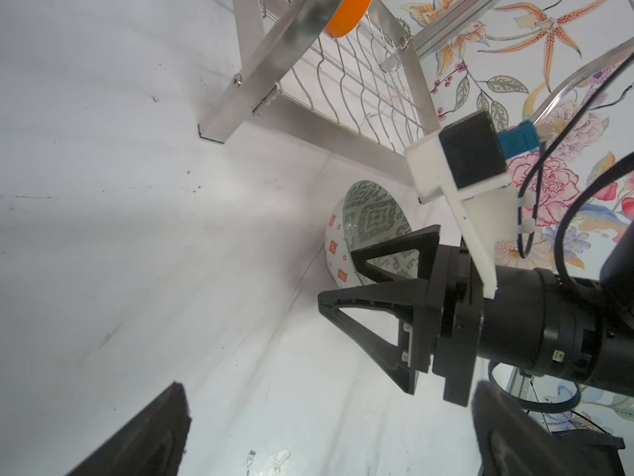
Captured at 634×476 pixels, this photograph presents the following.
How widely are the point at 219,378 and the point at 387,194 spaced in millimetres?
209

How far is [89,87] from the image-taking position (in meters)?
0.182

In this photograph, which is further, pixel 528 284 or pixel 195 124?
pixel 195 124

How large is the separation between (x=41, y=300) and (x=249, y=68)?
15.4 cm

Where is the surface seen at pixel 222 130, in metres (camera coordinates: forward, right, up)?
(0.222, -0.070, 0.076)

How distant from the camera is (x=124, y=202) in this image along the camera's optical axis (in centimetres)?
17.6

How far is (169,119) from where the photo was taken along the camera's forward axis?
21.1 centimetres

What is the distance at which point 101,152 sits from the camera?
0.576 feet

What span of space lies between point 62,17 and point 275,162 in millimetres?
158

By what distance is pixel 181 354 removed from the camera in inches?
6.85

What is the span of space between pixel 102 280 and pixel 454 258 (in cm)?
20.4

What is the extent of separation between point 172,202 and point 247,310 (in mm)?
85

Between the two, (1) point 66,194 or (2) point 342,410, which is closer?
(1) point 66,194

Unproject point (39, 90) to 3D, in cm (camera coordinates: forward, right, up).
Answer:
(16.4, -14.9, 7.4)

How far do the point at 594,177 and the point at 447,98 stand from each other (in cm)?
35.3

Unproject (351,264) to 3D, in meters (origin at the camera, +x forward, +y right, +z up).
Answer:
(0.221, 0.027, -0.018)

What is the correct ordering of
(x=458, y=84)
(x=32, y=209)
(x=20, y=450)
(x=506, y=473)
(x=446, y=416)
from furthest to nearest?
(x=458, y=84) → (x=446, y=416) → (x=32, y=209) → (x=20, y=450) → (x=506, y=473)

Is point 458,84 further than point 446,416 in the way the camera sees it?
Yes

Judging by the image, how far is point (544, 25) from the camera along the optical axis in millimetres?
578

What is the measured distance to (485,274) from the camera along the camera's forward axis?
15.5 cm

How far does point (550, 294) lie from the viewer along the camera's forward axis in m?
0.160

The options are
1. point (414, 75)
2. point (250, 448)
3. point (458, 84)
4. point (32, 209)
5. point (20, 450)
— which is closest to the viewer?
point (20, 450)

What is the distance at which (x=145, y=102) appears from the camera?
203 millimetres
